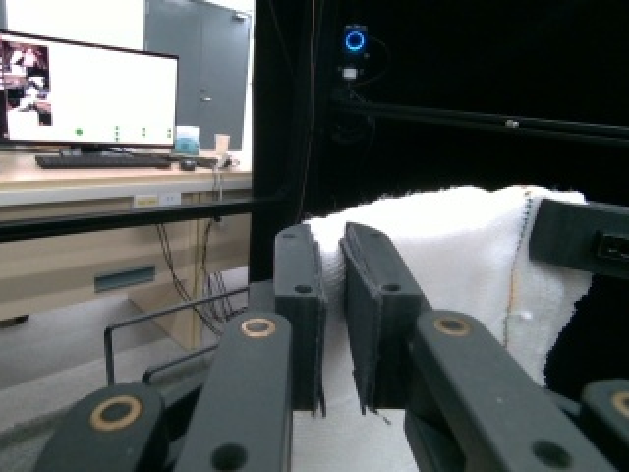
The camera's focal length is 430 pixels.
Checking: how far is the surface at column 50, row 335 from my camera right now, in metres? ~1.673 metres
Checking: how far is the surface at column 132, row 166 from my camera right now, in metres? ~1.480 metres
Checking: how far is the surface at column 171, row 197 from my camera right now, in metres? ~1.436 metres
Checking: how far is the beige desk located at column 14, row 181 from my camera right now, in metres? ~1.105 metres
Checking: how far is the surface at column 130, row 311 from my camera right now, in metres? ~1.940 metres
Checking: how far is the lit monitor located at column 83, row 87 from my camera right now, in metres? ~1.449 metres
